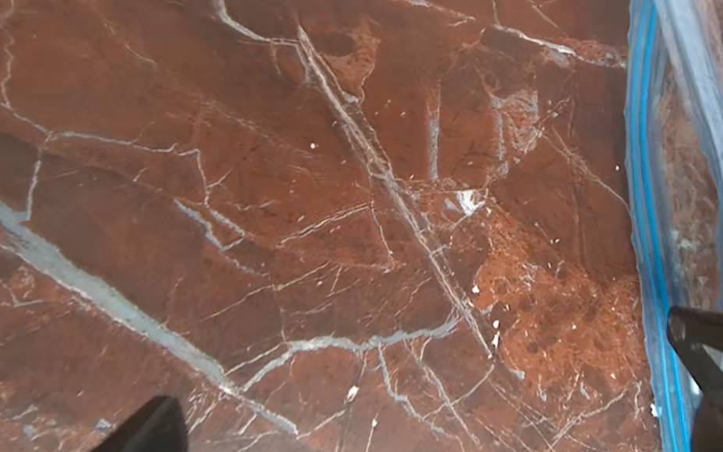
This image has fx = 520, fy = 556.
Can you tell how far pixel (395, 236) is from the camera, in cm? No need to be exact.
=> Around 21 centimeters.
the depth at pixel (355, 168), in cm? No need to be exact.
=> Approximately 20 centimeters.
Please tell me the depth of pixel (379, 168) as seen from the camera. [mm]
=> It's 204 millimeters away.
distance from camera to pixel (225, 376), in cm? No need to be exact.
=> Estimated at 19 centimeters.
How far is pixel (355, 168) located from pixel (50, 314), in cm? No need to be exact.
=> approx 10 centimeters
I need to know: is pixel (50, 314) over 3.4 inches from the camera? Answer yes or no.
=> yes
